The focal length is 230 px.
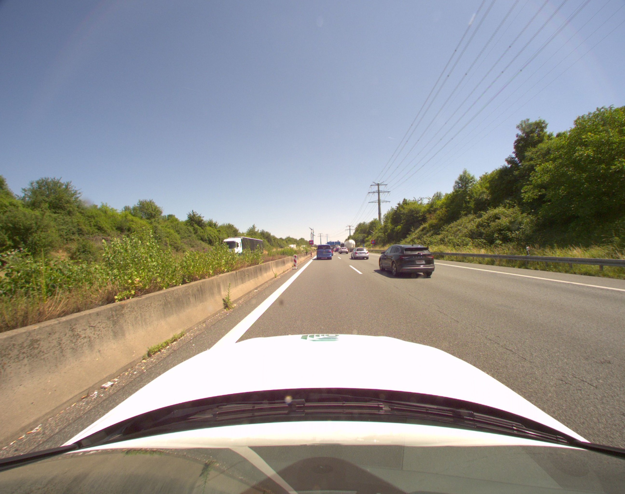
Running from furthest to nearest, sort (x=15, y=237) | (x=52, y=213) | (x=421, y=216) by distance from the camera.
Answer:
(x=421, y=216), (x=52, y=213), (x=15, y=237)

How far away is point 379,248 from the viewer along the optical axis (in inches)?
2482

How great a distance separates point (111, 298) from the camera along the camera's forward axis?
10.9ft

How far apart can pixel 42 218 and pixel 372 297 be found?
31.2 meters

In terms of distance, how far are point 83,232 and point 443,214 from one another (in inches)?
1973

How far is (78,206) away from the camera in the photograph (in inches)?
1139

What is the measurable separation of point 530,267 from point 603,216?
822 cm

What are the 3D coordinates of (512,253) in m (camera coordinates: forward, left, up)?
(16.43, -13.75, -0.56)

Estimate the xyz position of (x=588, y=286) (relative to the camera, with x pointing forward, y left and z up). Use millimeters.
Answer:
(8129, -9459, -1391)

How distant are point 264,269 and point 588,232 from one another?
70.6ft

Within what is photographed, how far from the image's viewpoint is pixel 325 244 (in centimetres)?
2884

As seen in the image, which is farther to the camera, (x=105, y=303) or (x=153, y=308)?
(x=153, y=308)

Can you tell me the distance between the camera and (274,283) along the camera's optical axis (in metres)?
9.83

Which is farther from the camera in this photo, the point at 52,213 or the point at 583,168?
the point at 52,213

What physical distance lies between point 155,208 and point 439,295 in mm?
48160

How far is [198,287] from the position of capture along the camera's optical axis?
501cm

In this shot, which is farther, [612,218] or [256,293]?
[612,218]

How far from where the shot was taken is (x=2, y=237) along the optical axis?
17879 mm

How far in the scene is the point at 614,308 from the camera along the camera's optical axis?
212 inches

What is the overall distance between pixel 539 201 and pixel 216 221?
63554 mm

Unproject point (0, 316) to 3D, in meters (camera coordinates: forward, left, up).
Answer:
(2.55, 3.45, -0.77)

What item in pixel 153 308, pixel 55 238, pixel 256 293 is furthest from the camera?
pixel 55 238

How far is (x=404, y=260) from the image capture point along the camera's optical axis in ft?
35.6
